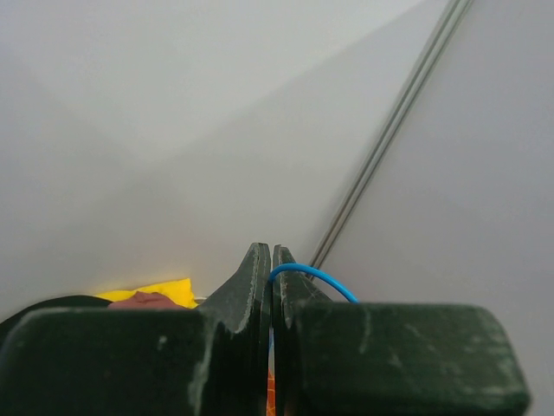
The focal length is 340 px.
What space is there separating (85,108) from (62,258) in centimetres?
29.6

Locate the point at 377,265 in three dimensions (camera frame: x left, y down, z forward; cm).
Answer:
(-26.5, 14.8, 89.9)

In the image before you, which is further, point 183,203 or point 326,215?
point 326,215

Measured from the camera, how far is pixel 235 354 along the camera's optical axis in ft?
0.162

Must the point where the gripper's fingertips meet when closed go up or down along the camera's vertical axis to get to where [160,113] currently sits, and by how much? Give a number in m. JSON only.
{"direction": "up", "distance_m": 0.176}

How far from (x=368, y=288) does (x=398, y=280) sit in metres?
0.099

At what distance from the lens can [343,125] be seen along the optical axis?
78.5 cm

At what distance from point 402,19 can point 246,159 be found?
42.5 centimetres

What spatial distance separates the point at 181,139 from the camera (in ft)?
1.976

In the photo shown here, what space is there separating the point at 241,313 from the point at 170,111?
1.807ft

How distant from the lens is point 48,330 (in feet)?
0.107

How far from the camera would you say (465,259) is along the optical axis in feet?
2.367

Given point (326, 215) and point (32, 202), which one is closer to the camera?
point (32, 202)

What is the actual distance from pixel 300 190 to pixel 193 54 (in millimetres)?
420

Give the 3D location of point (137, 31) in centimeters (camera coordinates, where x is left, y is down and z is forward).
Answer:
(19.7, -24.9, 47.1)

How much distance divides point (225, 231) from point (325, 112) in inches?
13.91

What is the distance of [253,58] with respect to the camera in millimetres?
579

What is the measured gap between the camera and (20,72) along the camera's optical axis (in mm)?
432

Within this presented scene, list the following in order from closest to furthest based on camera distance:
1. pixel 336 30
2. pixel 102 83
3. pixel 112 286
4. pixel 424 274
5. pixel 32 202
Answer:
1. pixel 102 83
2. pixel 32 202
3. pixel 336 30
4. pixel 112 286
5. pixel 424 274

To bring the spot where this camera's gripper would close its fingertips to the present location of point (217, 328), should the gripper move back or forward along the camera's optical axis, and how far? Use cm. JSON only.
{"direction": "back", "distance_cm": 11.3}

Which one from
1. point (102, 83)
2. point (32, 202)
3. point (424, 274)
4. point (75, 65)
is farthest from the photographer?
point (424, 274)

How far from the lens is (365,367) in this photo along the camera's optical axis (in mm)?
31

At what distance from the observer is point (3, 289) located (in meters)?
0.599

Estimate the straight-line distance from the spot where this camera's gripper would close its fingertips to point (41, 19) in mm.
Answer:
464

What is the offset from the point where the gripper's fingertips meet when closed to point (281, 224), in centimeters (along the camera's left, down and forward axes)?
(-1.4, 1.9, 74.4)

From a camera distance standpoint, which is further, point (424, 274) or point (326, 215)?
point (326, 215)

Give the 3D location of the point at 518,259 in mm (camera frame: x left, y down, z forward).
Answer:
(-460, 95, 644)
